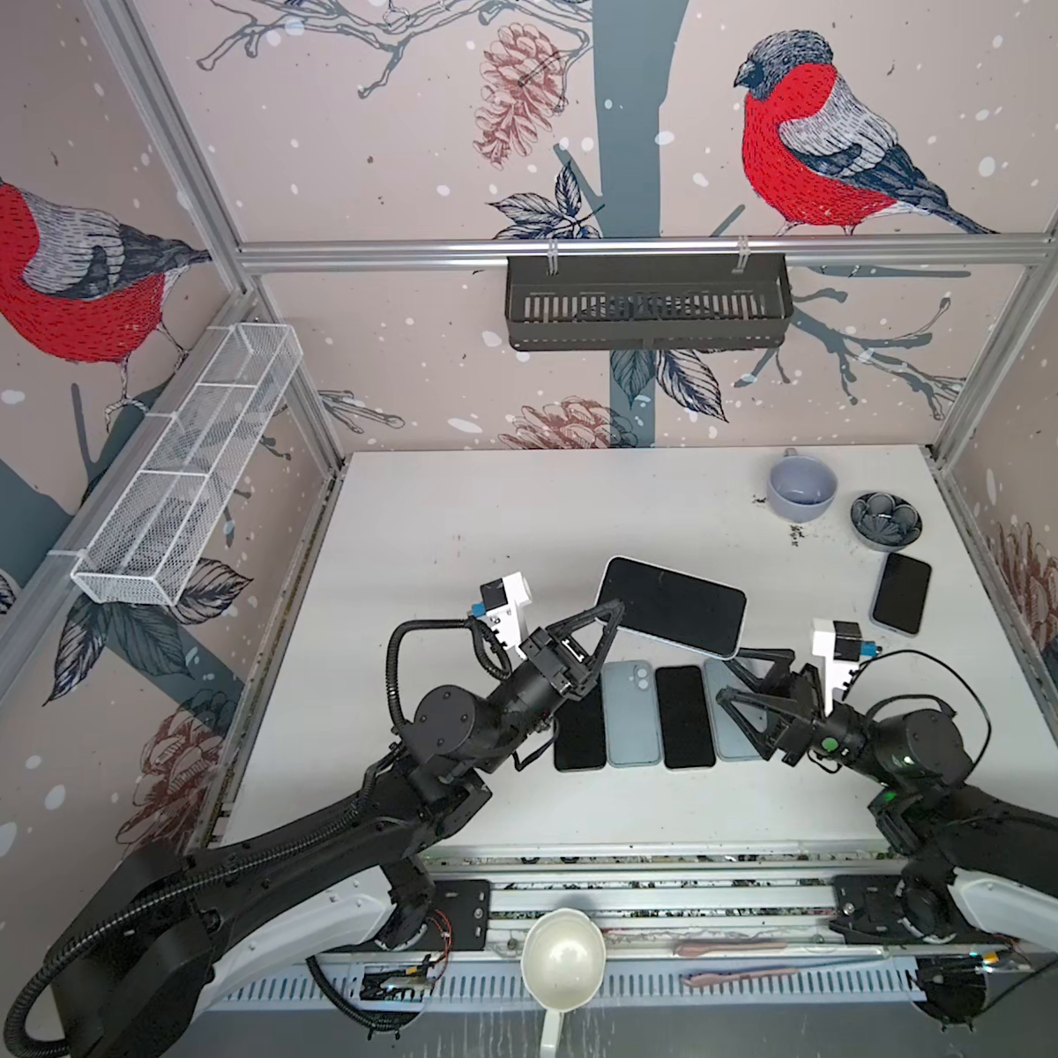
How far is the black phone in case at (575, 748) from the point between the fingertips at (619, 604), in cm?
31.7
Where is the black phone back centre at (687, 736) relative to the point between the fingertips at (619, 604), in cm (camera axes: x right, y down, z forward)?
9.8, 21.6, 22.6
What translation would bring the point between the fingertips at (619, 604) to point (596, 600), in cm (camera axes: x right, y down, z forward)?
-2.4, -0.4, 0.0
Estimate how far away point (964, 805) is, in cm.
60.0
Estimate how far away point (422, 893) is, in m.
0.669
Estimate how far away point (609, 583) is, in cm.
66.3
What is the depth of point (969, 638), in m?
0.988
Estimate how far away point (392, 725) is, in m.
0.552
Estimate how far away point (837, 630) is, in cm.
62.8
